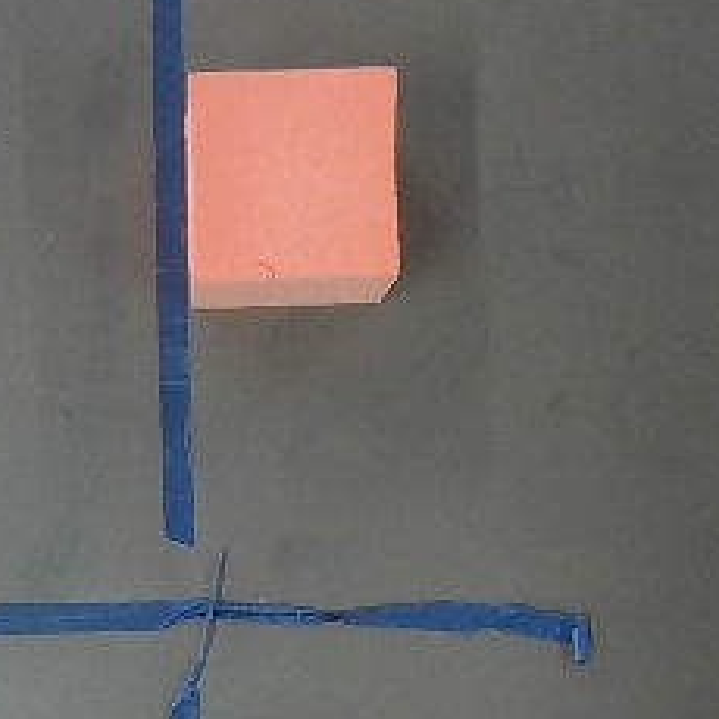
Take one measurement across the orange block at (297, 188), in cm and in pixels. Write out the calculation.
Real size ~ 6.0 cm
Opposite edges: (189, 191), (399, 186)
Size in pixels = sqrt((399 - 189)**2 + (191 - 186)**2) = 210 px
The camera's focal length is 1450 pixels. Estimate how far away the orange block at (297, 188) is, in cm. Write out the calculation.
Depth = focal length * real size / size in pixels = 1450 * 6.0 / 210 = 41.4 cm
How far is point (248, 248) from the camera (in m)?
0.421
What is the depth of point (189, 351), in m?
0.481
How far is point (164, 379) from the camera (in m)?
0.481
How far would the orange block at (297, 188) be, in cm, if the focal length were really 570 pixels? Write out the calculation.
Depth = focal length * real size / size in pixels = 570 * 6.0 / 210 = 16.3 cm
